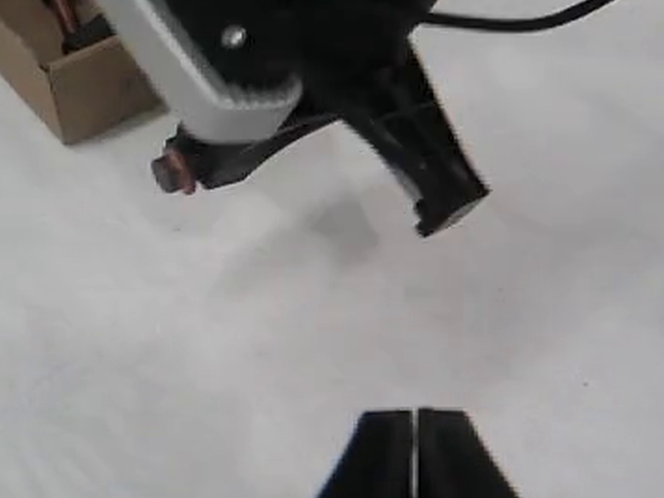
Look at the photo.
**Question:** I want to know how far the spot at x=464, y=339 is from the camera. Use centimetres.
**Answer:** 40.0

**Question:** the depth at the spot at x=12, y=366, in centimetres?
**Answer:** 38.0

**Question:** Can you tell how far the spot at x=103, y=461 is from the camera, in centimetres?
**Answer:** 36.0

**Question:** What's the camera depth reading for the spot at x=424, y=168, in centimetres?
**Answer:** 23.7

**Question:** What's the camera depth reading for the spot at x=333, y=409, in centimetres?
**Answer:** 37.8

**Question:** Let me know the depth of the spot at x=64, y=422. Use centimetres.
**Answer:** 36.8

